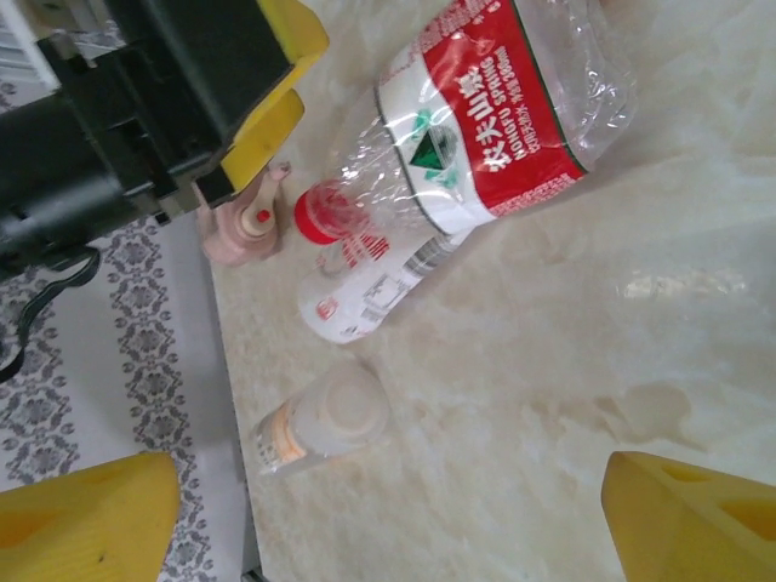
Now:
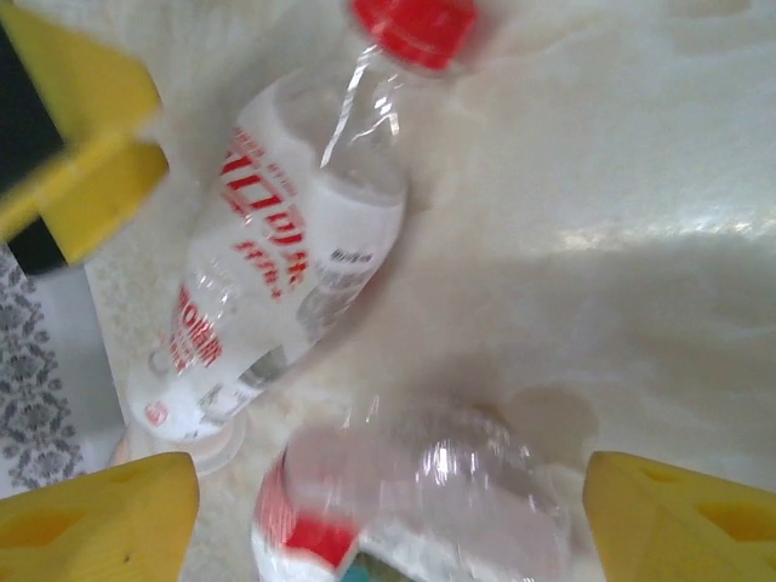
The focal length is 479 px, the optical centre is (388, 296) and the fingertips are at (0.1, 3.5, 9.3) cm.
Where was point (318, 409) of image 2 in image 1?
[454, 411]
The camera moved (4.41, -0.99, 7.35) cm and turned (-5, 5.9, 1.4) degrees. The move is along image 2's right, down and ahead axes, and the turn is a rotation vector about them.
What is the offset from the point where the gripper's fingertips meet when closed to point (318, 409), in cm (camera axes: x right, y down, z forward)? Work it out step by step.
In image 1: (454, 411)
Lens distortion: small
With the camera's turn undone = (454, 411) rotated by (5, -5.9, -1.4) degrees = (406, 366)
Disparity in x = 406 - 318 = 88 px
Pixels from centre = 406 - 388 = 18 px
Depth = (focal length * move right - pixels from centre * move ahead) / disparity = (479 * 4.41 - 18 * 7.35) / 88 = (2112.39 - 132.3) / 88 = 1980.09 / 88 = 22.5 cm
Right of the camera = (x - centre x) * depth / focal length = (318 - 388) * 22.5 / 479 = -3.3 cm
Down from the camera = (y - centre y) * depth / focal length = (409 - 296) * 22.5 / 479 = 5.3 cm
Offset = (right, down, depth) - fingertips = (-3.3, 5.3, 22.5) - (0.1, 3.5, 9.3) = (-3.4, 1.8, 13.2) cm
If I closed now, would that point be between the fingertips? no
